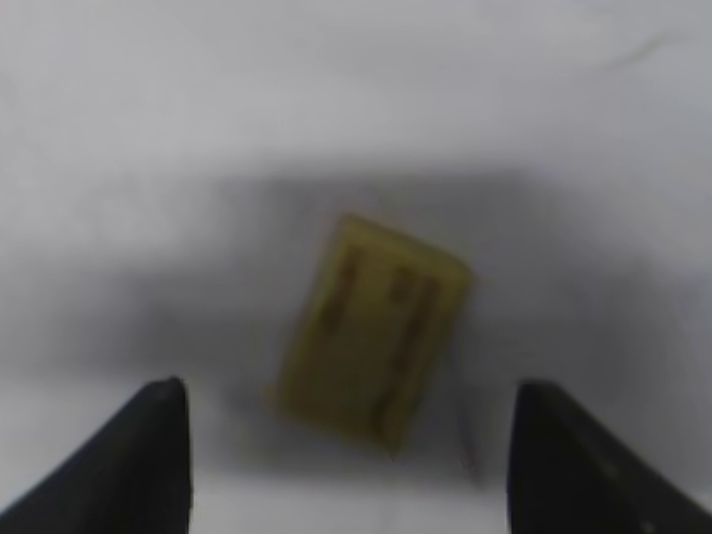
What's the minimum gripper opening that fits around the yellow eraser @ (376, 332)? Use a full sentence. For the yellow eraser @ (376, 332), the width is 0.024 m.
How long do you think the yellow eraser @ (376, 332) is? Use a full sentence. At full length, the yellow eraser @ (376, 332) measures close to 0.036 m.
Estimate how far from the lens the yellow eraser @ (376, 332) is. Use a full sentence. From the viewpoint of this photo, the yellow eraser @ (376, 332) is 0.136 m away.
